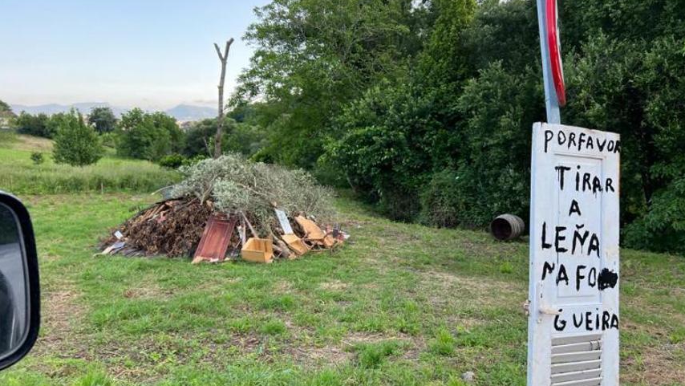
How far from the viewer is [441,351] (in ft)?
11.4

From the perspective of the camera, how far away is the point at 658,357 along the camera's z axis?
352 cm

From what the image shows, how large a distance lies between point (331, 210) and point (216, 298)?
4.55 meters

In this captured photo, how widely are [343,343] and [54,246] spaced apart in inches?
222

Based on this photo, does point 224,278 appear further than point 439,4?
No

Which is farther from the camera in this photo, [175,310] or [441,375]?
[175,310]

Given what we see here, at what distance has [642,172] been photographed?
8427 millimetres

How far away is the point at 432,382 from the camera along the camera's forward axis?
2.97 m

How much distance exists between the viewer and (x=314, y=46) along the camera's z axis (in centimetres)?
1607

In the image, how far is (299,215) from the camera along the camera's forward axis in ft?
25.7

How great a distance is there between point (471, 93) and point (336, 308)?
6868mm

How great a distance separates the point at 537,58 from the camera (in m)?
9.93

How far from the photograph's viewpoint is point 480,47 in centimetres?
1125

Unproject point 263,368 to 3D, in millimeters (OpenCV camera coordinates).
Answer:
(-524, 1163, 3129)

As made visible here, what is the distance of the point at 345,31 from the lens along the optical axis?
15842 mm

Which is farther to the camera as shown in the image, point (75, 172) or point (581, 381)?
point (75, 172)

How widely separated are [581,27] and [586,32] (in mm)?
439

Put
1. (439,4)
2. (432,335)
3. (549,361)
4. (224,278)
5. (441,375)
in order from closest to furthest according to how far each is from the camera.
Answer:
1. (549,361)
2. (441,375)
3. (432,335)
4. (224,278)
5. (439,4)

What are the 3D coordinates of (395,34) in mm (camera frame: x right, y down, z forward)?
(1871, -5663, 16838)

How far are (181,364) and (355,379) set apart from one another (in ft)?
3.87

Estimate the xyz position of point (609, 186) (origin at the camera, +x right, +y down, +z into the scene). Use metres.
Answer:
(1.24, -0.03, 2.21)

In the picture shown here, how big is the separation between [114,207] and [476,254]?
8.79 metres

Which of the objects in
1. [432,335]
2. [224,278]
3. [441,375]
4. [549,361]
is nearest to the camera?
[549,361]
